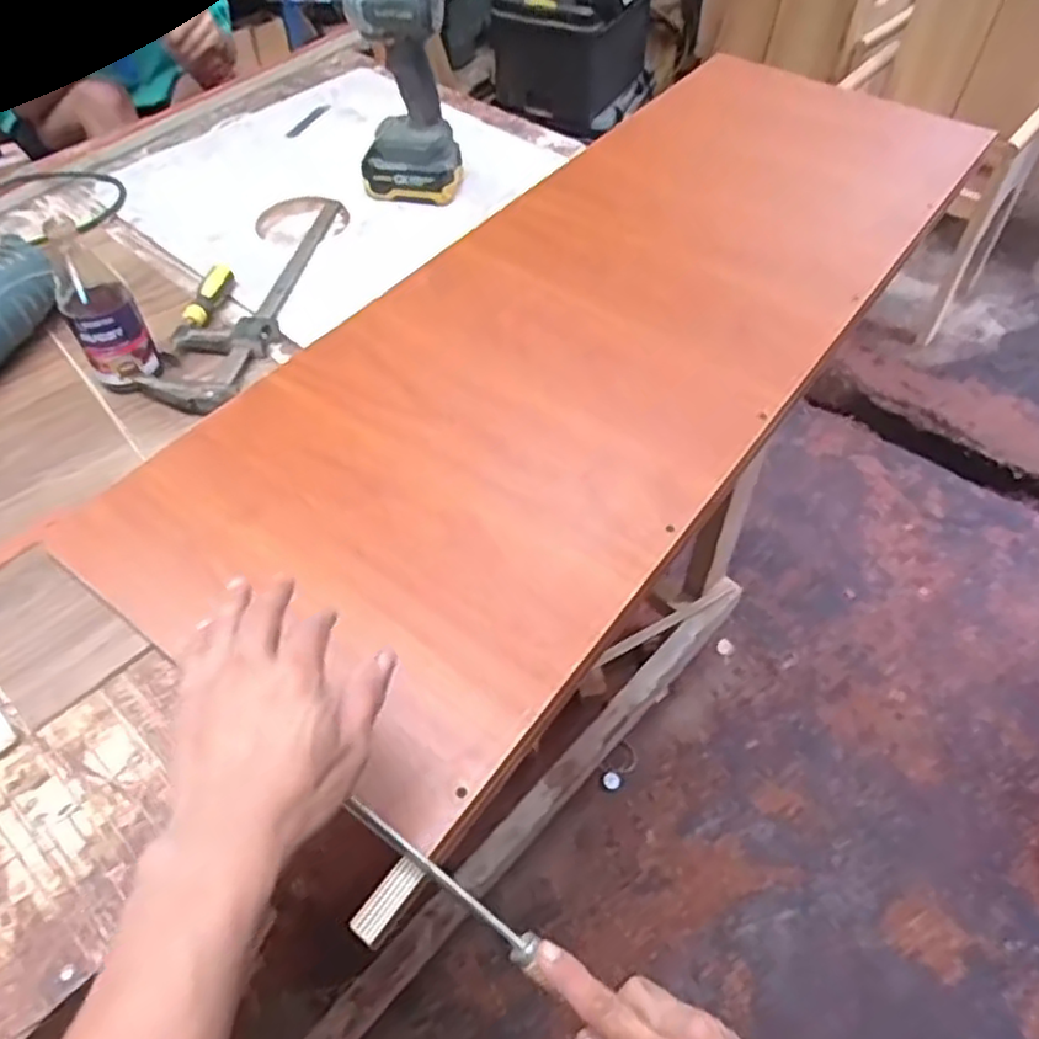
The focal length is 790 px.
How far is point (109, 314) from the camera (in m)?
0.71
